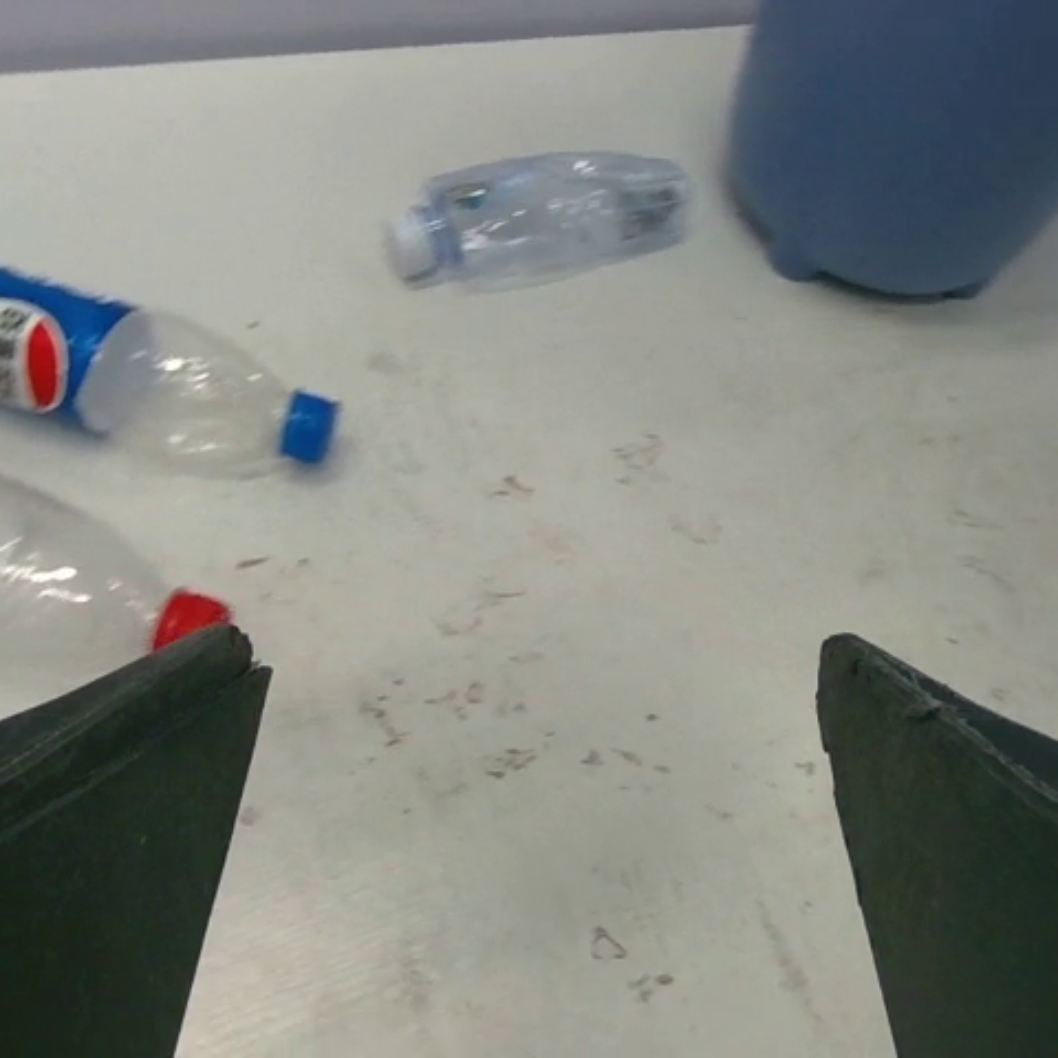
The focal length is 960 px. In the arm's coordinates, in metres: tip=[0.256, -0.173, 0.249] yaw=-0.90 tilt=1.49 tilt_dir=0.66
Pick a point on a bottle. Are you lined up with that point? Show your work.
Bottle: at (106, 364)
Where the gripper would land, going straight down: (415, 952)
Error right in the picture: about -0.152 m
Error up in the picture: about 0.209 m
Picture right, in the arm's axes = (cos(yaw), sin(yaw)) = (cos(-0.90), sin(-0.90)) = (0.622, -0.783)
Picture up, in the arm's axes = (-sin(yaw), cos(yaw)) = (0.783, 0.622)
Move = error right * picture right + error up * picture up = -0.152 * (0.622, -0.783) + 0.209 * (0.783, 0.622) = (0.069, 0.249) m
New position = tip + move = (0.256, -0.173) + (0.069, 0.249) = (0.325, 0.076) m
Length of the move = sqrt(0.069^2 + 0.249^2) = 0.258 m
Lined up (within 0.02 m)? 0.258 >= 0.02, so no
